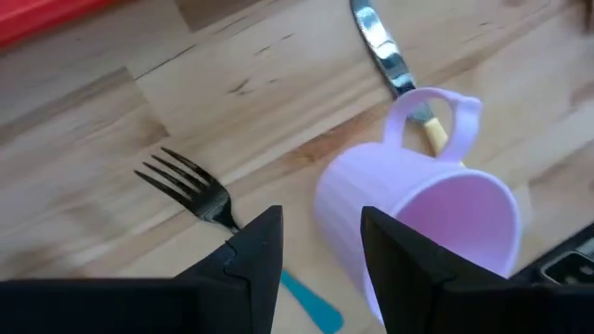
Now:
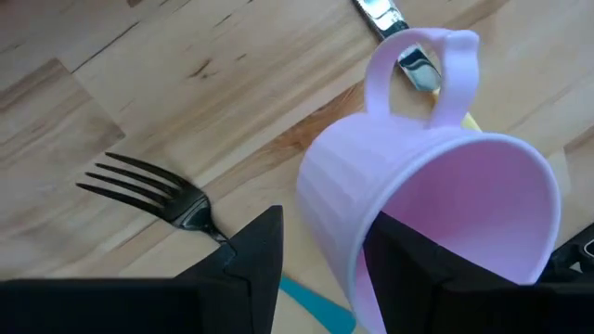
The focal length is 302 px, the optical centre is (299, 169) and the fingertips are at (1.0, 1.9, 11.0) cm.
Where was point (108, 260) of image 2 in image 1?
[136, 242]
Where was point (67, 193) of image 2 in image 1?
[111, 180]
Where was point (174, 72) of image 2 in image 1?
[217, 88]
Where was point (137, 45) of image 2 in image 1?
[191, 63]
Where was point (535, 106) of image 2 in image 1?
[505, 145]
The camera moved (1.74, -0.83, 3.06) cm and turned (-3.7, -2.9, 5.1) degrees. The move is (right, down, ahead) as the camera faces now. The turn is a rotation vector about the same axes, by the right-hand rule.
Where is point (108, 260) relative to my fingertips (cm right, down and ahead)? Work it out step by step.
Match in image 1: (136, 242)
Lens distortion: small
With the camera's turn undone = (136, 242) rotated by (3.7, 2.9, -5.1) degrees = (163, 233)
Shift in x = 163 - 108 = 55 px
Pixels from centre = 163 - 299 = -136 px
Depth = (focal length × move right - pixels from centre × move ahead) / shift = (302 × 1.74 - (-136) × 3.06) / 55 = (525.48 - (-416.16)) / 55 = 941.64 / 55 = 17.1 cm
Right of the camera ≈ -11.0 cm
Down from the camera ≈ 5.2 cm
Offset = (right, down, depth) - fingertips = (-11.0, 5.2, 17.1) - (1.0, 1.9, 11.0) = (-12.0, 3.3, 6.1) cm
Between the fingers? no
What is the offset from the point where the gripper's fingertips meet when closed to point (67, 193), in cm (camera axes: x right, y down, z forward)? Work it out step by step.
Match in image 1: (111, 180)
Lens distortion: small
With the camera's turn undone = (111, 180) rotated by (3.7, 2.9, -5.1) degrees = (133, 176)
Shift in x = 133 - 67 = 66 px
Pixels from centre = 133 - 299 = -166 px
Depth = (focal length × move right - pixels from centre × move ahead) / shift = (302 × 1.74 - (-166) × 3.06) / 66 = (525.48 - (-507.96)) / 66 = 1033.44 / 66 = 15.7 cm
Right of the camera ≈ -12.3 cm
Down from the camera ≈ 1.3 cm
Offset = (right, down, depth) - fingertips = (-12.3, 1.3, 15.7) - (1.0, 1.9, 11.0) = (-13.3, -0.6, 4.7) cm
Between the fingers? no
